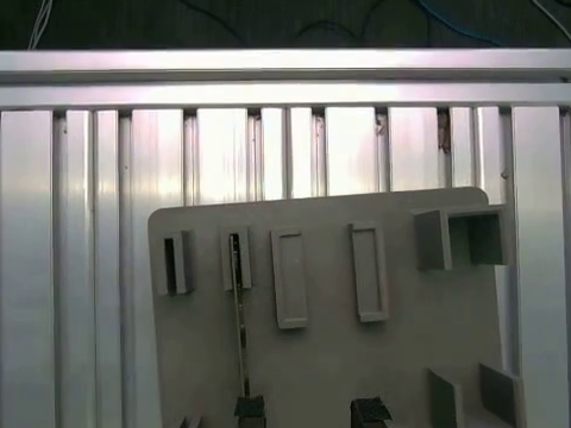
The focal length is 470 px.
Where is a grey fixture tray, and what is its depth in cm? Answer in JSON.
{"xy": [353, 318], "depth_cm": 28.1}
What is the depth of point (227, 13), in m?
1.128
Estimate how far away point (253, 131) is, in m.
0.297
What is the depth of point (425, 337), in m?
0.282
